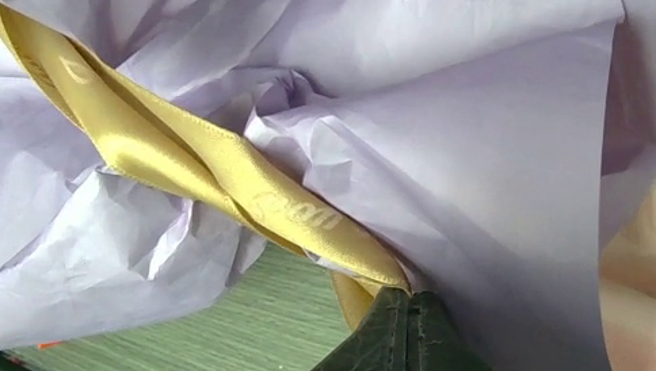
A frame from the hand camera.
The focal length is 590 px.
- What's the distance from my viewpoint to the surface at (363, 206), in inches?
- Approximately 5.4 in
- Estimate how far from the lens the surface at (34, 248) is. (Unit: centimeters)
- Approximately 19.9 cm
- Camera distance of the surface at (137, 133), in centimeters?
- Approximately 15.7 cm
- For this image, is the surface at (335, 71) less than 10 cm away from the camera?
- No
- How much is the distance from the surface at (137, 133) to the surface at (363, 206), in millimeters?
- Approximately 61 mm
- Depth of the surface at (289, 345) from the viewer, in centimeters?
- Approximately 26.8 cm
